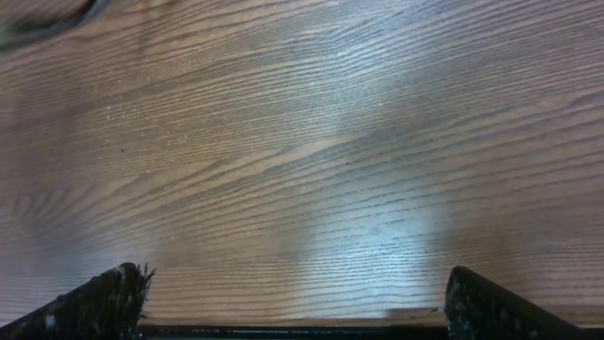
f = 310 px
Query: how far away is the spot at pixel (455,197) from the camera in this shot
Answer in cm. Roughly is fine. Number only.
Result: 27
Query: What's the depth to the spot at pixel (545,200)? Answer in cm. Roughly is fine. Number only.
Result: 25
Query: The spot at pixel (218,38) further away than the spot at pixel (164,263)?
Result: no
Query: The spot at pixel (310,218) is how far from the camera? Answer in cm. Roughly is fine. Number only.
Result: 31
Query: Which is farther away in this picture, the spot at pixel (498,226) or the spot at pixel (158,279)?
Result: spot at pixel (158,279)
